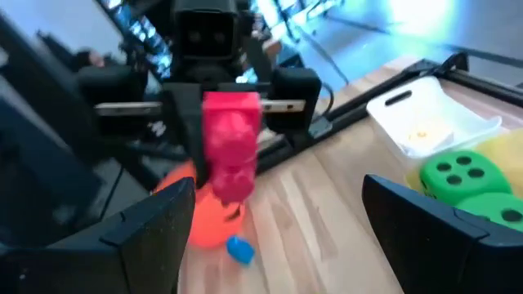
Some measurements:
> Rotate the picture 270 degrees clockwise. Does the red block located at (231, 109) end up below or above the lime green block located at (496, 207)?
Below.
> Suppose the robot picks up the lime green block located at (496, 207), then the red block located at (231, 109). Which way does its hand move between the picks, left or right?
Left.
